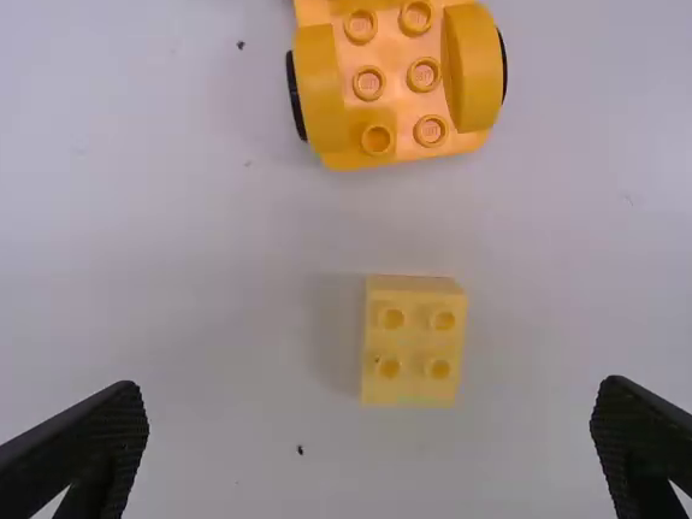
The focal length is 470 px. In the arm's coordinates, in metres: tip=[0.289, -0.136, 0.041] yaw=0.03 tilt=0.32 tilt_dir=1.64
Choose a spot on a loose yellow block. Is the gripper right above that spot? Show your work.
Loose yellow block: at (413, 341)
Where the gripper would land: (373, 324)
Gap right in the image: about 0.012 m
Gap up in the image: about -0.006 m
Image right, in the arm's axes = (cos(yaw), sin(yaw)) = (cos(0.03), sin(0.03)) = (1.000, 0.030)
Image up, in the arm's axes = (-sin(yaw), cos(yaw)) = (-0.030, 1.000)
Move = gap right * image right + gap up * image up = 0.012 * (1.000, 0.030) + (-0.006) * (-0.030, 1.000) = (0.012, -0.006) m
Target = tip + move = (0.289, -0.136) + (0.012, -0.006) = (0.301, -0.142) m
Length of the move = sqrt(0.012^2 + (-0.006)^2) = 0.013 m
Lined up (within 0.02 m)? 0.013 < 0.02, so yes
